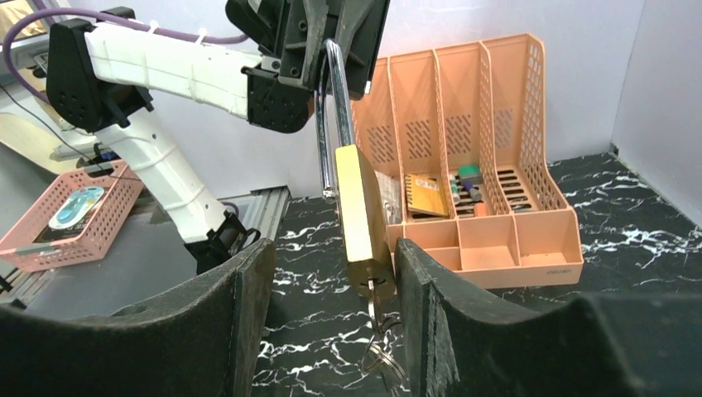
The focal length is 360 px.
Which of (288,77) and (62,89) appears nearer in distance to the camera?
(288,77)

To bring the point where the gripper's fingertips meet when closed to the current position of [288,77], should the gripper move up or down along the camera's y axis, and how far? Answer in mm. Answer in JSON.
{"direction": "up", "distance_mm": 102}

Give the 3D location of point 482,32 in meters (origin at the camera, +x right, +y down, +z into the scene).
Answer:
(0.243, -0.316, 0.665)

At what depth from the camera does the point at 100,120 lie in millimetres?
416

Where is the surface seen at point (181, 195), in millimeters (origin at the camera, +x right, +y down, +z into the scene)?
(-235, -9, 495)

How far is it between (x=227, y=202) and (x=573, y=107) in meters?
0.799

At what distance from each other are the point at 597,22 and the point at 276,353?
2.603ft

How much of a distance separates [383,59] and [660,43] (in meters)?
0.474

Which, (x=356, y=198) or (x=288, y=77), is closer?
(x=356, y=198)

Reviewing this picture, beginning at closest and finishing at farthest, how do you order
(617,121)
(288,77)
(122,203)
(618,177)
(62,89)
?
(288,77) → (62,89) → (618,177) → (617,121) → (122,203)

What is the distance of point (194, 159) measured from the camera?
84.3 cm

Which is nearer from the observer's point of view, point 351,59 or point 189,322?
point 189,322

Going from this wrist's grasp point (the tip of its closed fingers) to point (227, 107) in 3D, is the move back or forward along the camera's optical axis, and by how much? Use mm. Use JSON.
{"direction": "forward", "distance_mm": 234}

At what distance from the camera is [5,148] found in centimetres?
208.5

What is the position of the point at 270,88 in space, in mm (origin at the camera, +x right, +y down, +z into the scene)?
(-79, -111, 348)

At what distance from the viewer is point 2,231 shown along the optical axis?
78.64 inches

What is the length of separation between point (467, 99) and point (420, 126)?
0.100 metres

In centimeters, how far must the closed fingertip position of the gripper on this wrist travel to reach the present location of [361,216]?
3.6

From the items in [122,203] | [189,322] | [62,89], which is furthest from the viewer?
[122,203]

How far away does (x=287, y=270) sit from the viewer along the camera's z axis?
2.143ft

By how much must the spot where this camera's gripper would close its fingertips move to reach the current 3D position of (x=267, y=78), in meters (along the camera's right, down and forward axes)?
(-0.073, -0.137, 0.194)

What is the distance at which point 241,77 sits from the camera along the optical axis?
36.3 centimetres

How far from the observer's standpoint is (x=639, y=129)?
2.248ft

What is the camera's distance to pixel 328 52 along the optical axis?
175 mm

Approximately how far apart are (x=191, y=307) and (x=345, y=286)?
1.749 ft

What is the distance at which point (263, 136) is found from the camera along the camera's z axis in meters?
0.799

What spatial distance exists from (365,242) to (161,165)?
44.6 cm
